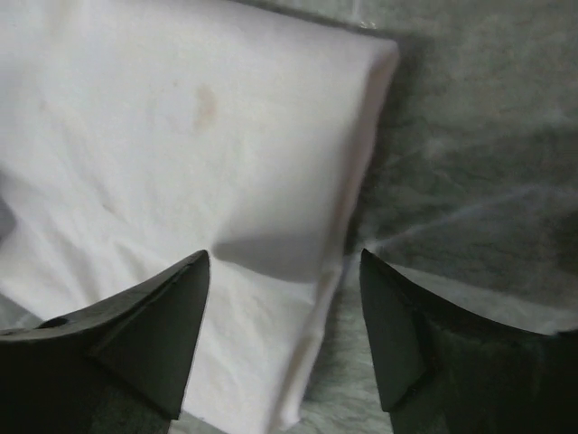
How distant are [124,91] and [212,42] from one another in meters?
0.051

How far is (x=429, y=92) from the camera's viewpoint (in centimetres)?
11.9

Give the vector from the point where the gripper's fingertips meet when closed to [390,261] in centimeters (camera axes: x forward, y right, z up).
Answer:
(0.4, 4.6, -0.2)

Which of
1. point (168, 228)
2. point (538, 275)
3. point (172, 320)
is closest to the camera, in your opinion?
point (172, 320)

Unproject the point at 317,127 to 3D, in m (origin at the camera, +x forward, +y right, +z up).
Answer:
(0.119, 0.007, 0.030)

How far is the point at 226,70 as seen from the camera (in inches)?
4.90

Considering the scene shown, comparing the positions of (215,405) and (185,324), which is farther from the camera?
(215,405)

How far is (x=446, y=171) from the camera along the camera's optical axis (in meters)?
0.128

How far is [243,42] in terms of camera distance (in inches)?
4.66

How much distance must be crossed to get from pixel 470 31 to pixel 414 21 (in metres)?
0.017

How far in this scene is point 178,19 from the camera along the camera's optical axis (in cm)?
12.6

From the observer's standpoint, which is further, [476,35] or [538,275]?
[538,275]

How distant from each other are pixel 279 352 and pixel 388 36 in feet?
0.446

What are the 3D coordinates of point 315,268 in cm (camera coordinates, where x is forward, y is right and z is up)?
(14.7, 0.8, -2.2)

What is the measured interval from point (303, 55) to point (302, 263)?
78 mm

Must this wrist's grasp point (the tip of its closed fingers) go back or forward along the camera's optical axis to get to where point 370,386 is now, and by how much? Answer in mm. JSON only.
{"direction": "forward", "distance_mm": 43}

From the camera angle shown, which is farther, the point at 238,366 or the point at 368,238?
the point at 238,366

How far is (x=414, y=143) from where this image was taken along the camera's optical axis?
0.128m

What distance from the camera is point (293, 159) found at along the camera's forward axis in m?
0.127

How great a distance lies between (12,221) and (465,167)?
25.1 centimetres

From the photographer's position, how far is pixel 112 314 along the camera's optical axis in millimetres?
81

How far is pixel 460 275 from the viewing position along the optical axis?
14.3 cm

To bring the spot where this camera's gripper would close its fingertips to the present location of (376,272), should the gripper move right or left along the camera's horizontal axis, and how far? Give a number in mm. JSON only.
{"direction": "right", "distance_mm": 32}

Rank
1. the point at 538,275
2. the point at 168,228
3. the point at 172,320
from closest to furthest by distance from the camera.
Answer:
the point at 172,320 → the point at 538,275 → the point at 168,228

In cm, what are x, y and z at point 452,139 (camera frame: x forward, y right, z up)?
(12.2, 5.4, 2.6)

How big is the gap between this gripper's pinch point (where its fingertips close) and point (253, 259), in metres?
0.013
